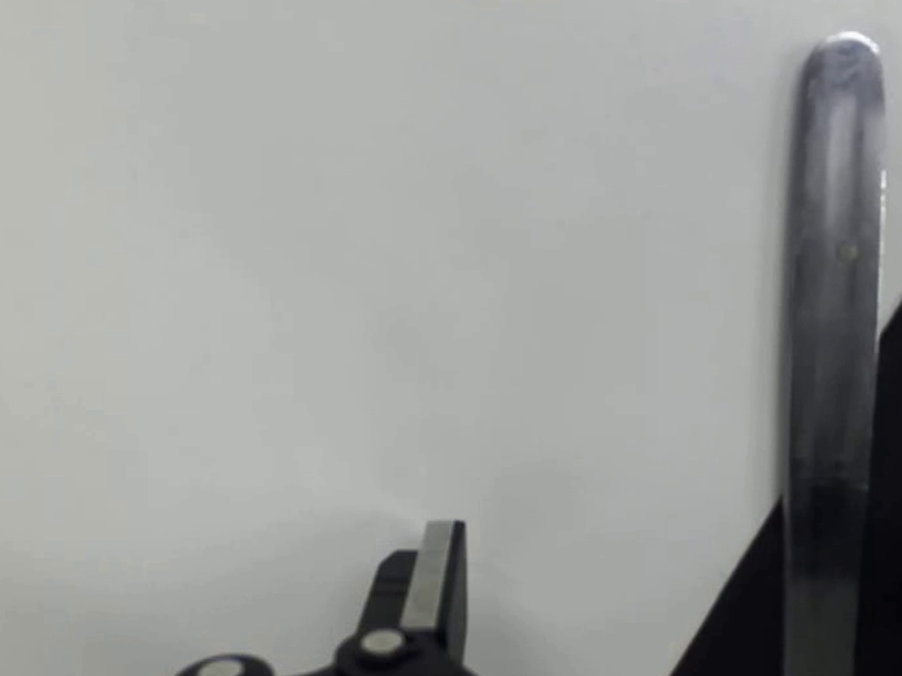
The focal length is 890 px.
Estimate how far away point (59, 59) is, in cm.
14.8
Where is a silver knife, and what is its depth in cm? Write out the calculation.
Position in the image: (831, 367)
Endpoints: (778, 391), (874, 395)
Span in the image = sqrt((874 - 778)^2 + (395 - 391)^2) = 96 px
Physical span: about 1.7 cm
Distance = focal length * physical span / span in the image = 890 * 1.7 / 96 = 15.8 cm
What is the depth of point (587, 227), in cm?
15.3
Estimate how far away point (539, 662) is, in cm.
16.8
